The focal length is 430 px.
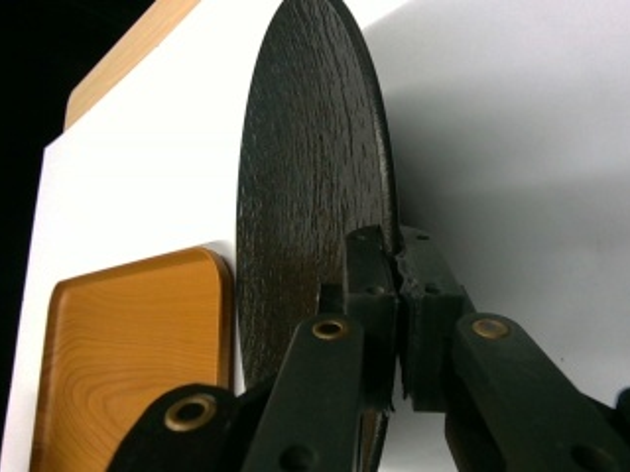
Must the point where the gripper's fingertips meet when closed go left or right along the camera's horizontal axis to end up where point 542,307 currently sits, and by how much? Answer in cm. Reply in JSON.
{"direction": "right", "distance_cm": 6.5}

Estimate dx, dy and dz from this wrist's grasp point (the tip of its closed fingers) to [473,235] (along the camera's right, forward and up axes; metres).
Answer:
(0.048, 0.062, 0.007)

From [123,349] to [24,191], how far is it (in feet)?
3.561

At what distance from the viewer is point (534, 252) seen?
6.04 inches

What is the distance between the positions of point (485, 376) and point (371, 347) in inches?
0.93

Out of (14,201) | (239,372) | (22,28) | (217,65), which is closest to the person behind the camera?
(239,372)

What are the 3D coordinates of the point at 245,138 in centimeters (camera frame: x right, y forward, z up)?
(-3.9, 24.6, 5.5)

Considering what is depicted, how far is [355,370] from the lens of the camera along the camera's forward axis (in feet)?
0.202

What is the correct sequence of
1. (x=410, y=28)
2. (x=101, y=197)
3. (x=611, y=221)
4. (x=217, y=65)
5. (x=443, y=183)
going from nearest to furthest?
(x=611, y=221), (x=443, y=183), (x=410, y=28), (x=217, y=65), (x=101, y=197)

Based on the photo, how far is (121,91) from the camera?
0.507 meters

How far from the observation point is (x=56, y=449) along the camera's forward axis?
48.9 centimetres

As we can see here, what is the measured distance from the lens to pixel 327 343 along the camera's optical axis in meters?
0.068

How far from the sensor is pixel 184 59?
39.4 centimetres

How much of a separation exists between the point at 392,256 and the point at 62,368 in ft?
1.760

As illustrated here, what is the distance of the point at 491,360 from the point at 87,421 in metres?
0.475

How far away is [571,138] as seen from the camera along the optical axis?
0.488 feet

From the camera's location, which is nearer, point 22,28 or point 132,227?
point 132,227

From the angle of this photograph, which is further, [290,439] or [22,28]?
[22,28]

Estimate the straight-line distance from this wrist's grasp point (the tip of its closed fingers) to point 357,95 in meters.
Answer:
0.056

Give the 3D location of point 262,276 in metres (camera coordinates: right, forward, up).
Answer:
(-0.026, 0.218, -0.020)

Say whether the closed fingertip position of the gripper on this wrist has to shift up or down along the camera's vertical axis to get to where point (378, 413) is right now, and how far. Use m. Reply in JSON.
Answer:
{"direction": "down", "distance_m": 0.029}

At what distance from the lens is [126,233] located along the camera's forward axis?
0.435m

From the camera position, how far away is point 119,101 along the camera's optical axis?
0.506 m

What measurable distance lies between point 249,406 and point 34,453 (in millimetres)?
597

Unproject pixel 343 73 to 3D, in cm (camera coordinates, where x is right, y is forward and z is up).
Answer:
(1.0, 15.1, 5.8)

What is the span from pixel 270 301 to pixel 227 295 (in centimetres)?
8.4

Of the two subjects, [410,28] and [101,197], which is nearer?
[410,28]
